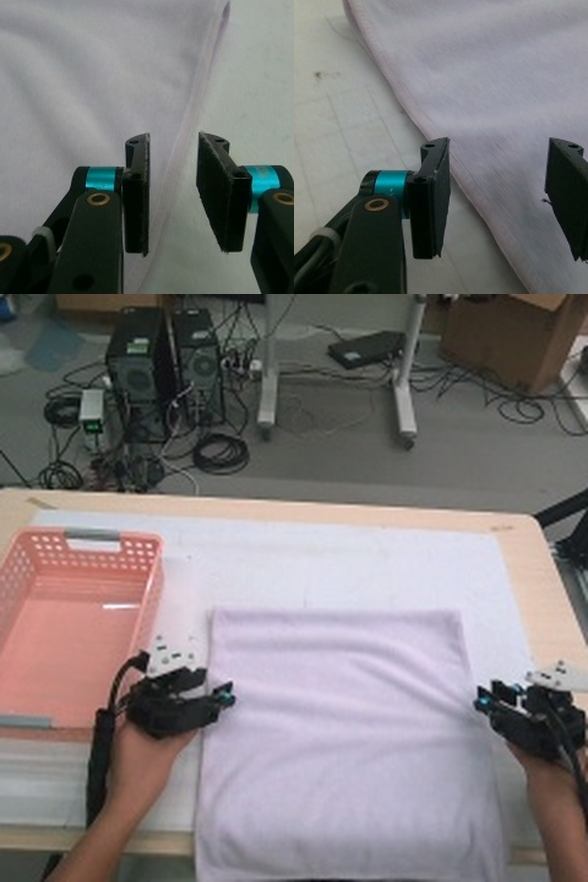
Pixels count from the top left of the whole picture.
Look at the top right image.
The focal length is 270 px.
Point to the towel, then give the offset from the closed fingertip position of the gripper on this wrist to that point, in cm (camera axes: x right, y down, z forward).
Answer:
(581,92), offset (6.5, -4.1, 4.8)

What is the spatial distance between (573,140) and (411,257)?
9.5cm

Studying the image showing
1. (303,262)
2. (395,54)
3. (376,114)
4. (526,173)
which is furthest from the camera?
(395,54)

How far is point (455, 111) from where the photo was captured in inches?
5.21

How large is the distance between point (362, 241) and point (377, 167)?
6.8cm

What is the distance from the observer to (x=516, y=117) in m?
0.132

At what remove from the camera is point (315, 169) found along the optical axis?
12.0cm

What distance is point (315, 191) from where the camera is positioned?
11.4 centimetres

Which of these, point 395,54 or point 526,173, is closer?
point 526,173

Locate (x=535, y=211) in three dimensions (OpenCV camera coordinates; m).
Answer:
(0.035, 0.024, 0.096)

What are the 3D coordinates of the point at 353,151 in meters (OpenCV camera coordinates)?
(-0.039, 0.002, 0.126)

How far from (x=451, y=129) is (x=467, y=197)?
3.1cm

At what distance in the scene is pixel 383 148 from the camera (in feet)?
0.419

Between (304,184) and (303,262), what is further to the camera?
(304,184)

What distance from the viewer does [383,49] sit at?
160mm

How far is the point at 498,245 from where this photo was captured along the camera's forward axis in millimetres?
103

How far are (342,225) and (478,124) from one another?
0.076 metres

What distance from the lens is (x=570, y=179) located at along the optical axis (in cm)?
7.7
